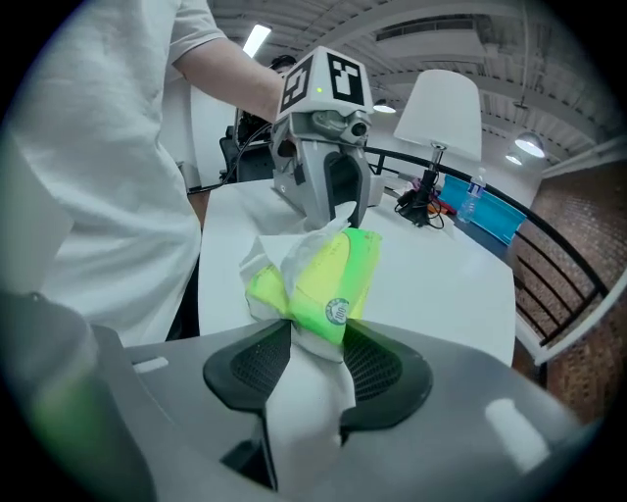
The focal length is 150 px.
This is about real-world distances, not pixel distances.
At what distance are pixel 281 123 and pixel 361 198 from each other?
4.95 inches

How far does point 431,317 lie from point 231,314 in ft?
0.731

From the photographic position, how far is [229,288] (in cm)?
15.6

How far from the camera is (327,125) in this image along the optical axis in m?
0.122

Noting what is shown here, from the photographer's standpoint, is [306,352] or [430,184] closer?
[306,352]

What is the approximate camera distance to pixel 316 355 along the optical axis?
0.359 ft

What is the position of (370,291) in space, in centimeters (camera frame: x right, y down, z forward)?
(6.7, 5.3, 16.8)

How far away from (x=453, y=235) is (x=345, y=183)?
34.5cm

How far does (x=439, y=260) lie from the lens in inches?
8.87

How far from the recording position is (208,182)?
9.098 feet

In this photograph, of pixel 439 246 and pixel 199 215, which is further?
pixel 199 215

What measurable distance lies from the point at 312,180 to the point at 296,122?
59 millimetres

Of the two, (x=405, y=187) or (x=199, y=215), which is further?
(x=199, y=215)

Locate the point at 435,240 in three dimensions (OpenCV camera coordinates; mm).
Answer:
(270, -16, 280)

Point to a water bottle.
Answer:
(472, 201)

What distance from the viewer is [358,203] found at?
0.587 ft

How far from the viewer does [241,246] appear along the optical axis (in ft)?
0.714

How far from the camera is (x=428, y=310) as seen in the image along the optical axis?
14.7 cm
